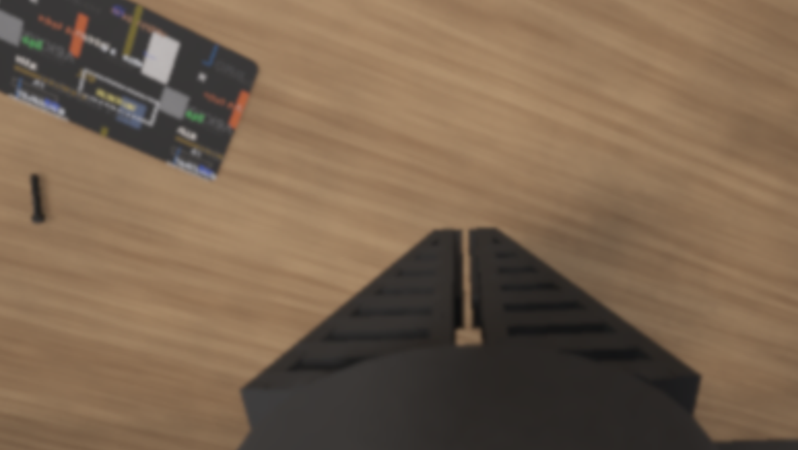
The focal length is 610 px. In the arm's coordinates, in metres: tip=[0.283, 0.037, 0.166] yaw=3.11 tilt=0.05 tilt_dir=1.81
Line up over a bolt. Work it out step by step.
Bolt: at (36, 197)
Going straight down, the gripper lands at: (456, 74)
Gap right in the image ≈ -0.164 m
Gap up in the image ≈ -0.042 m
Image right, in the arm's axes = (cos(yaw), sin(yaw)) = (cos(3.11), sin(3.11)) = (-1.000, 0.032)
Image up, in the arm's axes = (-sin(yaw), cos(yaw)) = (-0.032, -1.000)
Move = gap right × image right + gap up × image up = -0.164 × (-1.000, 0.032) + (-0.042) × (-0.032, -1.000) = (0.165, 0.037) m
Goal = tip + move = (0.283, 0.037) + (0.165, 0.037) = (0.448, 0.074) m
Length of the move = √(0.165² + 0.037²) = 0.169 m
Lined up already (within 0.02 m)? 0.169 ≥ 0.02, so no
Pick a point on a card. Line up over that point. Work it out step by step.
Card: at (110, 62)
Going straight down, the gripper lands at: (456, 74)
Gap right in the image ≈ -0.120 m
Gap up in the image ≈ 0.009 m
Image right, in the arm's axes = (cos(yaw), sin(yaw)) = (cos(3.11), sin(3.11)) = (-1.000, 0.032)
Image up, in the arm's axes = (-sin(yaw), cos(yaw)) = (-0.032, -1.000)
Move = gap right × image right + gap up × image up = -0.120 × (-1.000, 0.032) + 0.009 × (-0.032, -1.000) = (0.120, -0.013) m
Goal = tip + move = (0.283, 0.037) + (0.120, -0.013) = (0.403, 0.024) m
Length of the move = √(0.120² + (-0.013)²) = 0.121 m
Lined up already (within 0.02 m)? 0.121 ≥ 0.02, so no
